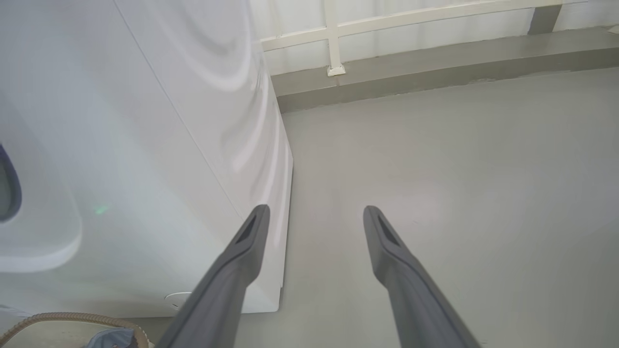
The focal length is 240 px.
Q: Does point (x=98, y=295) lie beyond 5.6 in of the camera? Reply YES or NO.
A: YES
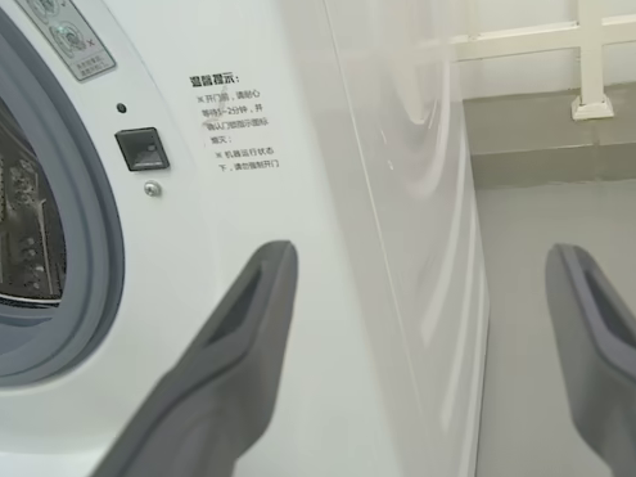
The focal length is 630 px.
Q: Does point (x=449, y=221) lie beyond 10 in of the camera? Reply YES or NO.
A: YES
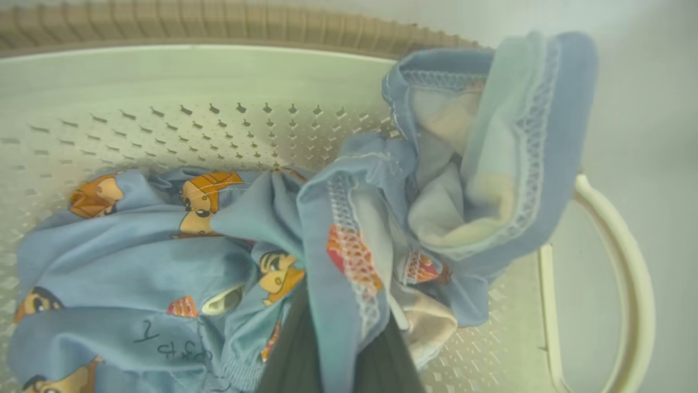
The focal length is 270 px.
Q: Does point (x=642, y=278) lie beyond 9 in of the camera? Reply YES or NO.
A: NO
